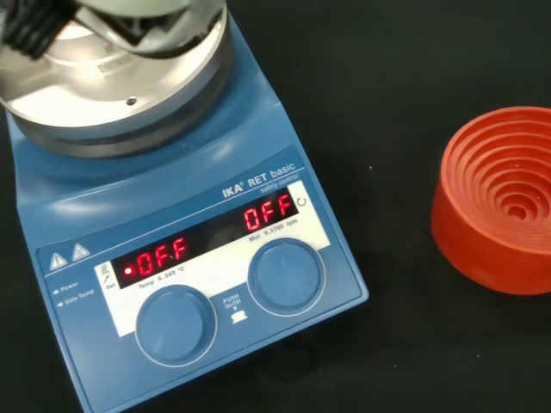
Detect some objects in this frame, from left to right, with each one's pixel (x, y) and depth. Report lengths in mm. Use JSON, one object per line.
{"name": "blue hotplate stirrer", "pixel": [162, 268], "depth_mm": 283}
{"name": "red round flask holder", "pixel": [491, 216], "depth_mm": 291}

